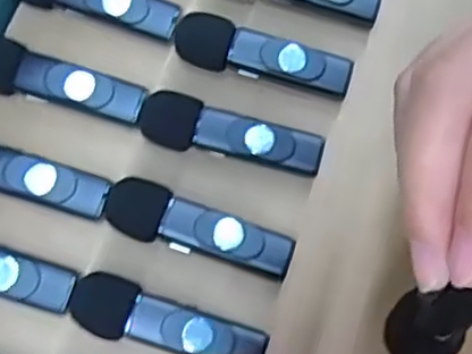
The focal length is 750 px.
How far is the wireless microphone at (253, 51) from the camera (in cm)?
27.6
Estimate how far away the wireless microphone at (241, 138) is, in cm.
26.7
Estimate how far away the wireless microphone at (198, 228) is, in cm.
25.5
